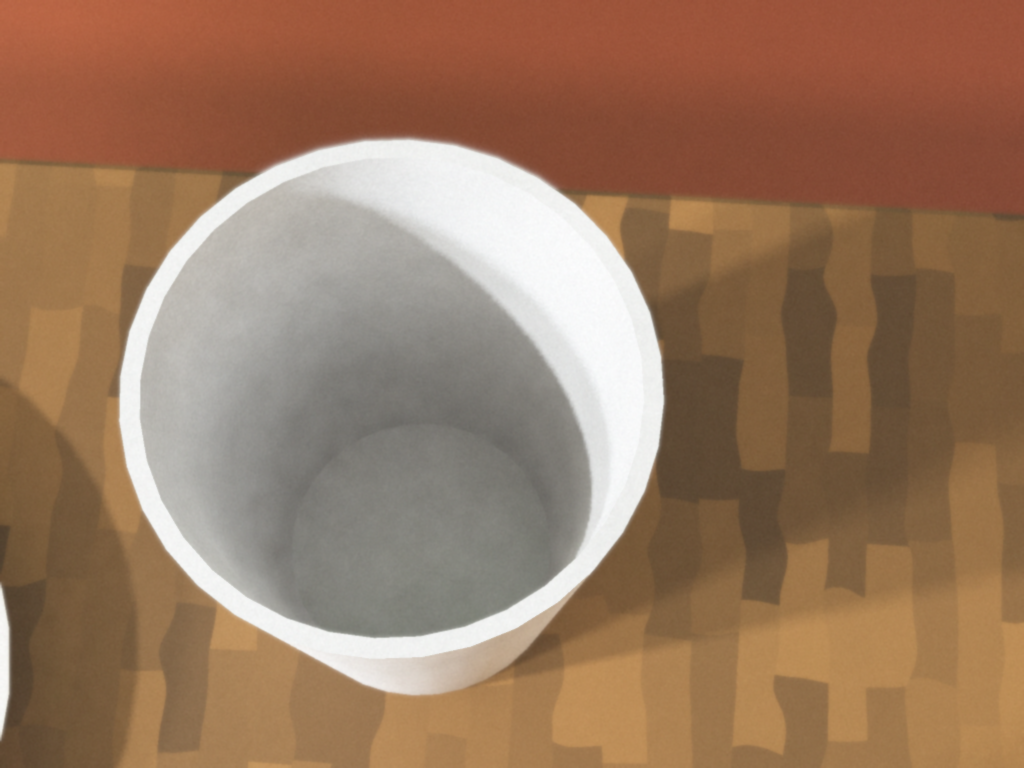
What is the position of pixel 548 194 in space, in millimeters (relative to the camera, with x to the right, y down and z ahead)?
(6, -30, 324)

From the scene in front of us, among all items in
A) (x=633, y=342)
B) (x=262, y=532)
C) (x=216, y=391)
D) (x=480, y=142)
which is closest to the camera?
(x=633, y=342)

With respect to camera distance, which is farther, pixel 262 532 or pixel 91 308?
pixel 91 308

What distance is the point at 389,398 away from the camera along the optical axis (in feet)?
1.34

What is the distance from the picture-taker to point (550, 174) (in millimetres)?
1155

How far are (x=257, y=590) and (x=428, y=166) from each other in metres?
0.08

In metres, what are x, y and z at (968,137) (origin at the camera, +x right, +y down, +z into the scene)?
(0.255, -0.138, 1.162)

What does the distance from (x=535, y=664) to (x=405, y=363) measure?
0.218 ft

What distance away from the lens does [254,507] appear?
1.263ft

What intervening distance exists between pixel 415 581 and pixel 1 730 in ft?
0.28

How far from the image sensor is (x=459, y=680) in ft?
1.25

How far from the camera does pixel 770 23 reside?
1.18 meters

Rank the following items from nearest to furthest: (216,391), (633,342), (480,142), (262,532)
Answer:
(633,342) < (216,391) < (262,532) < (480,142)

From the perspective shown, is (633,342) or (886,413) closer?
(633,342)

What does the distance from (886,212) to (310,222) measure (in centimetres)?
15.2

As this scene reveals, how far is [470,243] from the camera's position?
34.8 cm

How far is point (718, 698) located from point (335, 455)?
0.09 m

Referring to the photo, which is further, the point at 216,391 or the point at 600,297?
the point at 216,391

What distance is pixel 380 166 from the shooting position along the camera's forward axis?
32.9cm

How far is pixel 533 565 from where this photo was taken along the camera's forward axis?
41.4cm

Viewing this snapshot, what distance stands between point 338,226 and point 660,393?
0.213 ft

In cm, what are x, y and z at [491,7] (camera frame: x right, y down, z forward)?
(-1.2, -21.5, 118.7)

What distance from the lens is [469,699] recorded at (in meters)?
0.41
